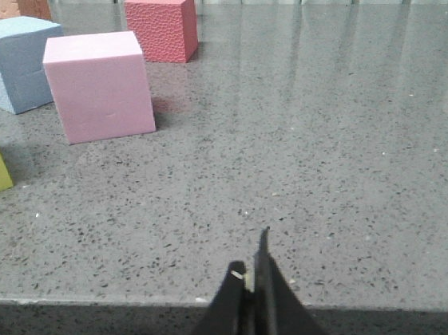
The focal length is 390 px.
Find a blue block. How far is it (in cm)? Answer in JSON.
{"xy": [21, 64], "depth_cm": 31.7}
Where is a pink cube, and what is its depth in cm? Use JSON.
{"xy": [101, 84], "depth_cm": 26.8}
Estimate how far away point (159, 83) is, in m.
0.384
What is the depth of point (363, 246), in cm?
19.9
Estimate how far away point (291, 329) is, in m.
0.077
